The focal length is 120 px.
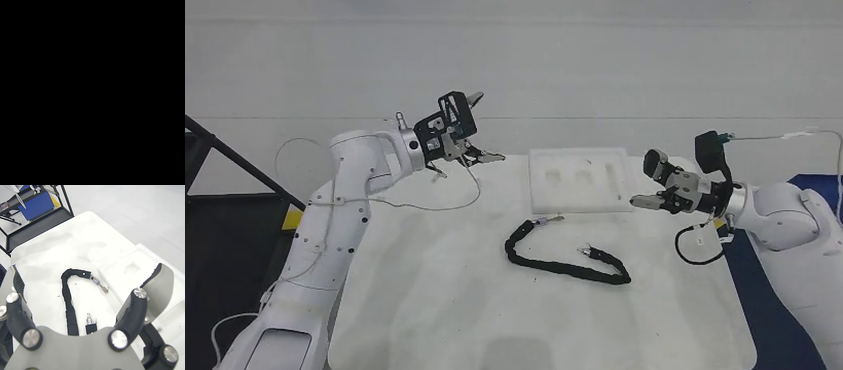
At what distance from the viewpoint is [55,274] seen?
0.530 meters

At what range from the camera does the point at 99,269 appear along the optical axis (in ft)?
1.471

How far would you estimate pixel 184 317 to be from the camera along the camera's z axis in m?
0.335

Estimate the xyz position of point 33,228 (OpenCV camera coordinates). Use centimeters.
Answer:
(-61.8, -50.5, 109.3)

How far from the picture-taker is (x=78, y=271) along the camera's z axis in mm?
487

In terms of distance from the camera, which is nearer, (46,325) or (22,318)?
(22,318)

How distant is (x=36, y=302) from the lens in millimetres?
476

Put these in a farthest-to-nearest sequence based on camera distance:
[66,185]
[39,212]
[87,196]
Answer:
1. [66,185]
2. [87,196]
3. [39,212]

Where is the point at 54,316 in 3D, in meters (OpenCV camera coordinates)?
(-0.140, 0.141, 0.436)

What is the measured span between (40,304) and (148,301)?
0.464 m

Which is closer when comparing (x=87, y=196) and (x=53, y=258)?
(x=53, y=258)

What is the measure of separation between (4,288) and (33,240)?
2.471ft

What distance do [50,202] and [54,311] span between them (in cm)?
189.8

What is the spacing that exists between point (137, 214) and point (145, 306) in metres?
1.710

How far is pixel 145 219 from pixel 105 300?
1393 millimetres

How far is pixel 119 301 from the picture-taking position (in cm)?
40.2

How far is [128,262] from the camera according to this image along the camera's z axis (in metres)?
0.448

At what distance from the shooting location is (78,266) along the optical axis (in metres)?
0.527

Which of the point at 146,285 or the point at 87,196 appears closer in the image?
the point at 146,285

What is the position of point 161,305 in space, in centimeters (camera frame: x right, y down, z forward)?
(4.7, 1.9, 8.9)

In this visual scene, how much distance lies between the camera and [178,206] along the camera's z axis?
1415 mm

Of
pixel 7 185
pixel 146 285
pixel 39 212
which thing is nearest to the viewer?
pixel 146 285

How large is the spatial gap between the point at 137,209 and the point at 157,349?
1829 mm
